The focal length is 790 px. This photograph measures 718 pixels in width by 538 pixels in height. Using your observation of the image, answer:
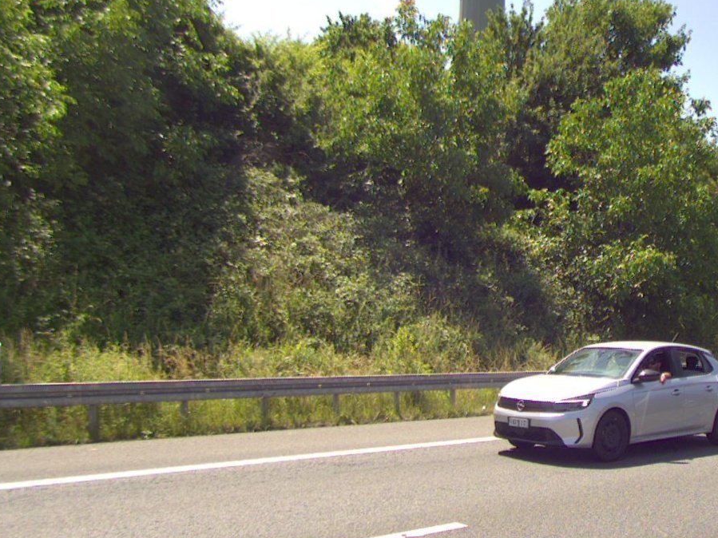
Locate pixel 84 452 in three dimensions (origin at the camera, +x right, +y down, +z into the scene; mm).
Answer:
(-3387, 2229, 10402)

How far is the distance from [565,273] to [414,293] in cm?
855

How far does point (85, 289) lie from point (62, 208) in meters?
3.18

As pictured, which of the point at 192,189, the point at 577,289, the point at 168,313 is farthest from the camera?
the point at 577,289

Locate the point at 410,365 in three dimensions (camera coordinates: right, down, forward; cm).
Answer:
(102, 185, 1567)

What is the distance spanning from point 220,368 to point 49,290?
145 inches

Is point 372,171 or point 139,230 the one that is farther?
point 372,171

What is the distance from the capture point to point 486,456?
9.59 m

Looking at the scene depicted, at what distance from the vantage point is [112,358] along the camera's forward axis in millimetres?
12872

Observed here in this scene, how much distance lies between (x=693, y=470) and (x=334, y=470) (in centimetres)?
402

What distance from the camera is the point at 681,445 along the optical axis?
1040cm

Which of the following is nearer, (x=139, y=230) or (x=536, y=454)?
(x=536, y=454)

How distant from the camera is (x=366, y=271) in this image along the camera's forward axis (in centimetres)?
2050

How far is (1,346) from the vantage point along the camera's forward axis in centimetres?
1229

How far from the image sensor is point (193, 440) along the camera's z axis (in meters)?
11.5

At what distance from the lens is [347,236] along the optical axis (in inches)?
826

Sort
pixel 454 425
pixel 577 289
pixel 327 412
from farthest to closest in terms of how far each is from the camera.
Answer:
pixel 577 289
pixel 327 412
pixel 454 425

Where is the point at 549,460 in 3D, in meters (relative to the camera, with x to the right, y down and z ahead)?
(2.27, 2.20, 9.12)

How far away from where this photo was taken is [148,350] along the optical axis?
15195 mm

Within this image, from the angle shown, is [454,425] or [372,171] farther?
[372,171]

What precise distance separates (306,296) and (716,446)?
33.6ft

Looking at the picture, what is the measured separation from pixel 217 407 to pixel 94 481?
16.3ft

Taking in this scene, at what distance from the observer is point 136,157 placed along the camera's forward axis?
21181 mm
